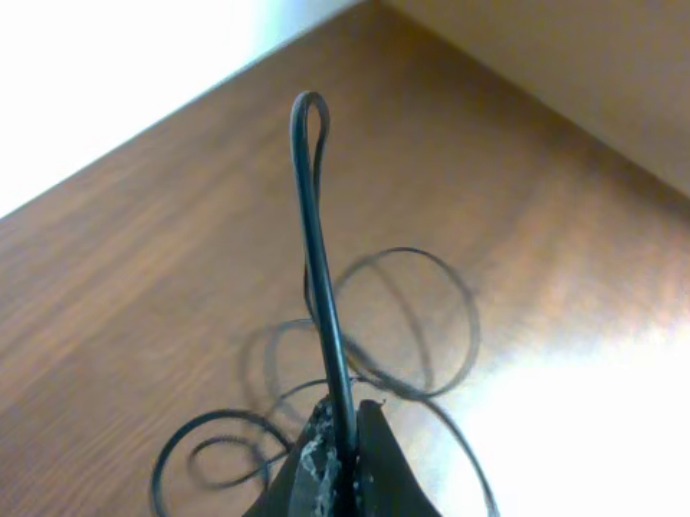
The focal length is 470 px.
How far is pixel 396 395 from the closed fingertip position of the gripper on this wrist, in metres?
0.37

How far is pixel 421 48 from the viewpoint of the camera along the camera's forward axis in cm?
77.0

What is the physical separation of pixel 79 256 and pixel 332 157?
0.994ft

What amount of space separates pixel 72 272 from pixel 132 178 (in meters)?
0.12

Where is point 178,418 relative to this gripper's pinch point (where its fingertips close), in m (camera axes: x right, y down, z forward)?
(-0.140, 0.100, 0.296)

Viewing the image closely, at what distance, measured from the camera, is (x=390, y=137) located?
2.086 feet

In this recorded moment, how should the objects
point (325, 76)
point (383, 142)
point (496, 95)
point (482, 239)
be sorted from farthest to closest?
point (496, 95) → point (325, 76) → point (383, 142) → point (482, 239)

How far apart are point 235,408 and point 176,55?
38.1 centimetres

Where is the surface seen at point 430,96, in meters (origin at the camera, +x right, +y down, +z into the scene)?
(0.130, -0.246, 0.705)

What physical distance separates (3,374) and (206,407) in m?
0.16

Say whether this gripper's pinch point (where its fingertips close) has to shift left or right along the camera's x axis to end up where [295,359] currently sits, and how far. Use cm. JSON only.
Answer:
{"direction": "left", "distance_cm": 4.8}

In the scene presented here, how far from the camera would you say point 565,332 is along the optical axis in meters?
0.54

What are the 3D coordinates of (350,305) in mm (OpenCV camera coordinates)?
(6, 48, 486)

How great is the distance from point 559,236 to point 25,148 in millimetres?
613

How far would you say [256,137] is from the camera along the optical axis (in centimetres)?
57.5

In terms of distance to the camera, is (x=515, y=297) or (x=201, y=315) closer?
(x=201, y=315)

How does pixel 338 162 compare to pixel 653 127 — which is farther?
pixel 653 127

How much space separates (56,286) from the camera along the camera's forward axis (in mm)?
422

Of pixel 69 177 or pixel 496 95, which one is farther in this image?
pixel 496 95

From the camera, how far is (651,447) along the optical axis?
488 millimetres

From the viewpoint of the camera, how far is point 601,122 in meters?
0.74

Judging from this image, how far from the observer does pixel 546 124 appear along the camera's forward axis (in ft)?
2.45

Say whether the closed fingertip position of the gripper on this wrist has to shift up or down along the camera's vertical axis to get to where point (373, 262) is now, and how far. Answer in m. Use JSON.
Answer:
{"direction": "up", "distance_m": 0.030}

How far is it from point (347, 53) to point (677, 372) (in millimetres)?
623

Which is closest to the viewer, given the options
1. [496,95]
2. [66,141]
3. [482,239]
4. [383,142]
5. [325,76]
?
[66,141]

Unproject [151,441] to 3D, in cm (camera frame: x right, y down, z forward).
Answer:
(-15.5, 14.7, 37.7)

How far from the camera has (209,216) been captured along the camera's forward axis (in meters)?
0.50
